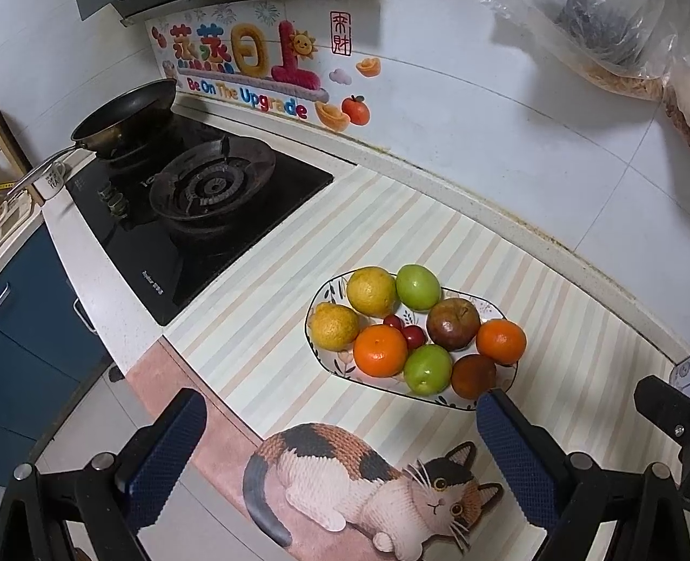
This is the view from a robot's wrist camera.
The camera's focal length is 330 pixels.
Measured in 3D, the distance from the wall sticker near x=251, y=70 to the hob near x=208, y=197 is 32.6 cm.
The estimated depth of the wall sticker near x=251, y=70 from the camera is 61.9 cm.
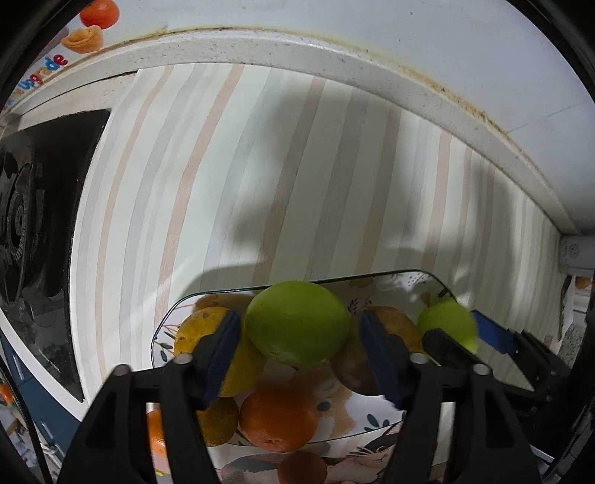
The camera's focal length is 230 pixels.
Measured in 3D, the distance from the bright orange tangerine near x=277, y=421 to the brownish fruit near x=353, y=369 is 6.9 cm.
The estimated depth of the brownish fruit near x=353, y=369 from the camera is 12.8 cm.
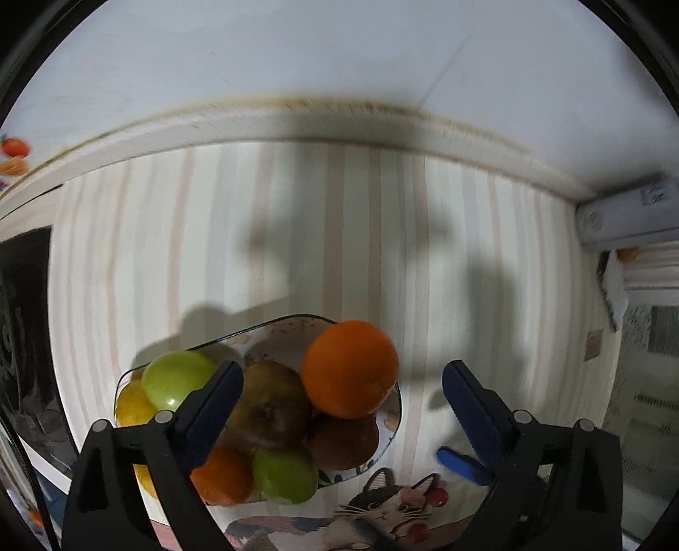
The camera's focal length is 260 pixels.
Measured in 3D, the distance from the cat-print mat near x=381, y=508 to the brown fruit near x=272, y=409 is 21.8 cm.
The estimated depth of the cat-print mat near x=381, y=508 from the camera is 22.2 cm.
